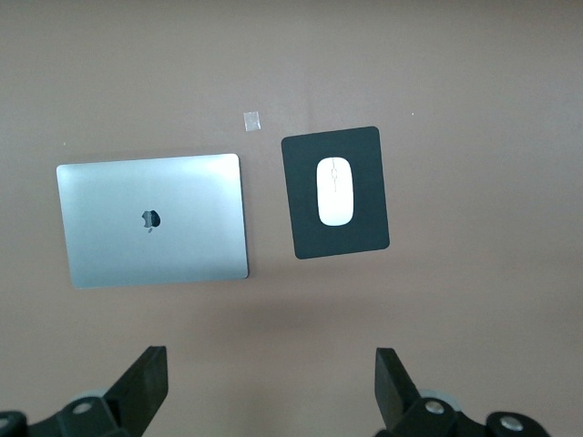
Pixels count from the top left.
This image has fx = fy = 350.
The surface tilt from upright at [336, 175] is 90°.
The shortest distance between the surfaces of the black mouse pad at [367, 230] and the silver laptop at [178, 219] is 0.07 meters.
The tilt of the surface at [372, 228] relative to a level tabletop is 0°.
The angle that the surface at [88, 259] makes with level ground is 1°.
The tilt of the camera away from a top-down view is 6°.
